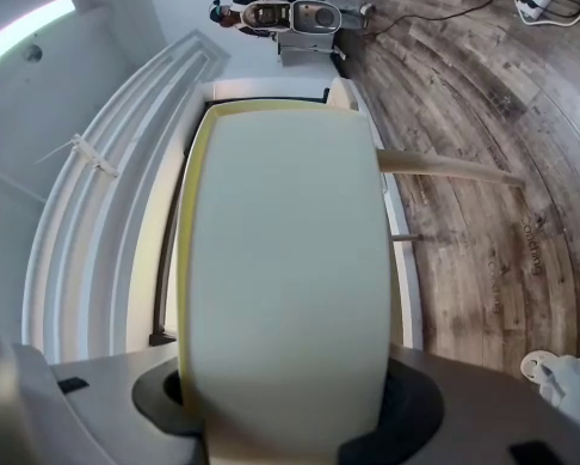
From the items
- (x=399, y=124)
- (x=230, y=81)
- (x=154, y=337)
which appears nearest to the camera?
(x=154, y=337)

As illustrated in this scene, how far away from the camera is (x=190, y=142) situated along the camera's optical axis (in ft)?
5.279

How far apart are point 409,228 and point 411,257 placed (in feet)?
0.618

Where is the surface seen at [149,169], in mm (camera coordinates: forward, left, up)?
(1170, 1101, 518)

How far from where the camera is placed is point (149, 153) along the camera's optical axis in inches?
48.21

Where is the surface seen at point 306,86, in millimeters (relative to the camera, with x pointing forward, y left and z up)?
(1756, -194, 1659)

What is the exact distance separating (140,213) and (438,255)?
1877 millimetres

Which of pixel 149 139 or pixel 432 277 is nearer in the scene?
pixel 432 277

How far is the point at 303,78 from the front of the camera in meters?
1.672

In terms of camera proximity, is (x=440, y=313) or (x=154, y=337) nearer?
(x=440, y=313)

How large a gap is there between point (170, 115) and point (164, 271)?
1488mm

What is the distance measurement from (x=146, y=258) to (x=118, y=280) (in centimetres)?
23.7

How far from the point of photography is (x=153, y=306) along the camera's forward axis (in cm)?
106.0

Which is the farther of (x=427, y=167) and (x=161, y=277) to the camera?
(x=161, y=277)

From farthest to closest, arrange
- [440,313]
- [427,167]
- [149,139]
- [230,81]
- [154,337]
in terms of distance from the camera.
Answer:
1. [230,81]
2. [149,139]
3. [154,337]
4. [440,313]
5. [427,167]

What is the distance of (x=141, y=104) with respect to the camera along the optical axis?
1055mm

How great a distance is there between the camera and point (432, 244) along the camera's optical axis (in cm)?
87.1

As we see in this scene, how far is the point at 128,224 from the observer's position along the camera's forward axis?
3.314 feet

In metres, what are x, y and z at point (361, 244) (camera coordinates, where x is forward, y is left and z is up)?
(0.067, -0.027, -0.004)

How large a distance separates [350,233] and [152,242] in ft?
4.776

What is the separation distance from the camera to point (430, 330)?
796 mm

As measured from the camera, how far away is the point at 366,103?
1537mm

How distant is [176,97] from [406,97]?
2125mm
